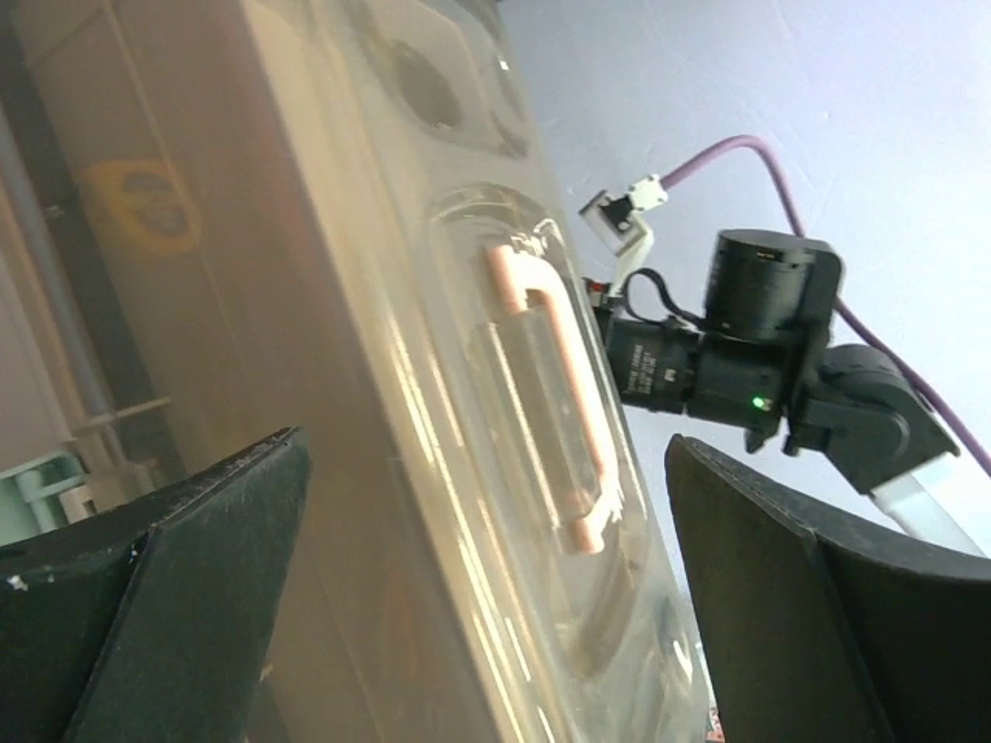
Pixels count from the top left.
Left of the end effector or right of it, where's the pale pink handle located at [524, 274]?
Right
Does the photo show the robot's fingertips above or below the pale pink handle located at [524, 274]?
Below
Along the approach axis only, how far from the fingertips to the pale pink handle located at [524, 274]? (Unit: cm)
9.9 centimeters
